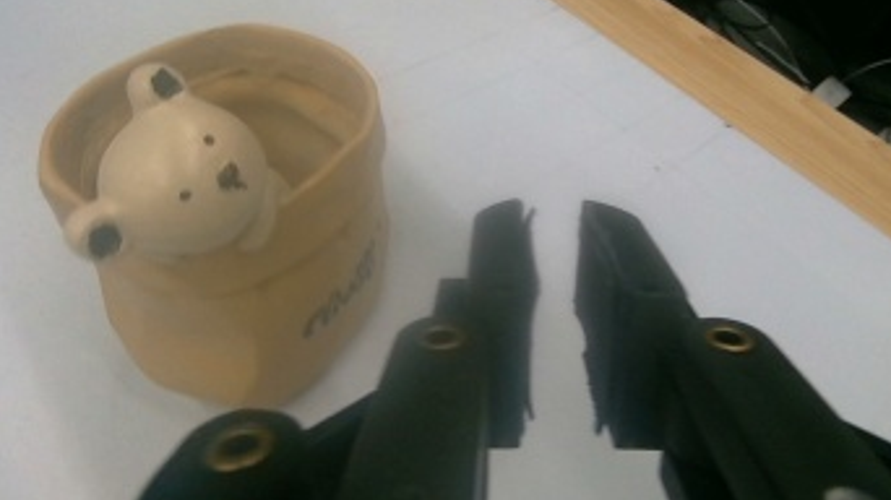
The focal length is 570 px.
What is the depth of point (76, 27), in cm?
25.8
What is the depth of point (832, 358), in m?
0.208
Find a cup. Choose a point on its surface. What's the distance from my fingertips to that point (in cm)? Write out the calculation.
Where the fingertips would meet: pixel (551, 267), depth ≈ 11.2 cm
Cup: pixel (217, 274), depth ≈ 11.8 cm
Forward = object depth − fingertip depth = 11.8 − 11.2 = 0.6 cm
Right of the fingertips ≈ -6.9 cm
Down from the fingertips ≈ 0.2 cm
Distance = √(forward² + right² + down²) = √(0.6² + (-6.9)² + 0.2²) = 6.9 cm
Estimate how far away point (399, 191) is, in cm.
22.7
